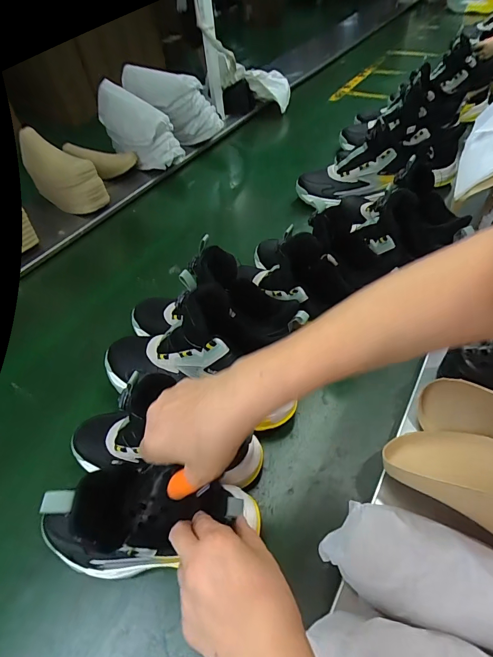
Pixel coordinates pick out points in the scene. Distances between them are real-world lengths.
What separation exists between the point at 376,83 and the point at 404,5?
1115 millimetres

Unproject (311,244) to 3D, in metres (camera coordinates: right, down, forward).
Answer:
(0.098, -0.127, 0.544)

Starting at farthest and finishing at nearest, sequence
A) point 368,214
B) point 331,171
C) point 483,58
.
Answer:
point 483,58 > point 331,171 > point 368,214

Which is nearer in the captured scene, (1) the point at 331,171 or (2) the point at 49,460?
(2) the point at 49,460

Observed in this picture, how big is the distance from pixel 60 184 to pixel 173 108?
0.391 m

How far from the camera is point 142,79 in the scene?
3.284 feet

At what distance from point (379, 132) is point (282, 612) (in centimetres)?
80.3

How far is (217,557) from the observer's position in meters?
0.251

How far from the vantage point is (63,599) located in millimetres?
405

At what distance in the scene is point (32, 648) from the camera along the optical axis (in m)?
0.379

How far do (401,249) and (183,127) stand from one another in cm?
77.9

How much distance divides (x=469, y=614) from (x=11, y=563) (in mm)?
504

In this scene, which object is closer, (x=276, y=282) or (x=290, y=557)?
(x=290, y=557)

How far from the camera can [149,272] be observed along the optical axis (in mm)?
761

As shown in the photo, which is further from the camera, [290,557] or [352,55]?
[352,55]

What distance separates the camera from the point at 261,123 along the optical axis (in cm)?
107.2

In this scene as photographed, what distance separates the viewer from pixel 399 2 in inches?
77.99

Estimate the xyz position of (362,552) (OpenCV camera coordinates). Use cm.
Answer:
(11.6, 22.4, 35.8)

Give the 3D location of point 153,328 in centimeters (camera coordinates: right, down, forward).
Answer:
(-15.2, 0.0, 58.3)

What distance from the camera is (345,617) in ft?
1.106

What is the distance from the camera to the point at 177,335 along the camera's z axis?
481 millimetres

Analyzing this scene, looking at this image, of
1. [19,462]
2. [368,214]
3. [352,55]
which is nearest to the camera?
[19,462]

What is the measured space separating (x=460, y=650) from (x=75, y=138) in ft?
8.180
